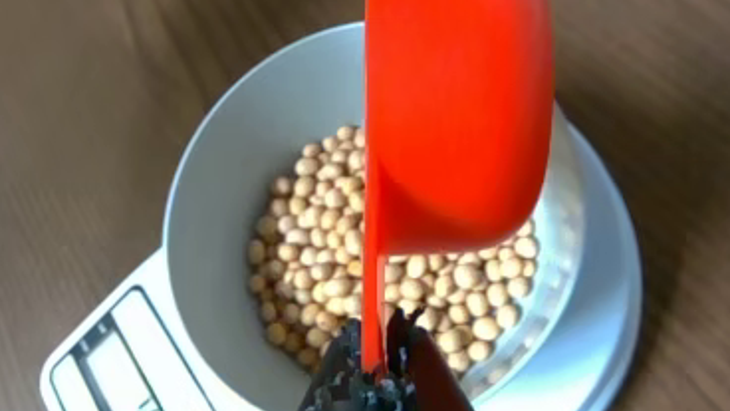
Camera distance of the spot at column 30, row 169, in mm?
330 mm
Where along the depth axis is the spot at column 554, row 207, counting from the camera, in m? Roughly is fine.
0.17 m
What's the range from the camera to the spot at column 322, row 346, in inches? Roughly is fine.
8 in
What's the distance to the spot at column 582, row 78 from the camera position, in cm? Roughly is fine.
26 cm
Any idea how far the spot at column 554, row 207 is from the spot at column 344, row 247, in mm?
70 mm
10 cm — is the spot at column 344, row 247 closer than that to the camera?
No
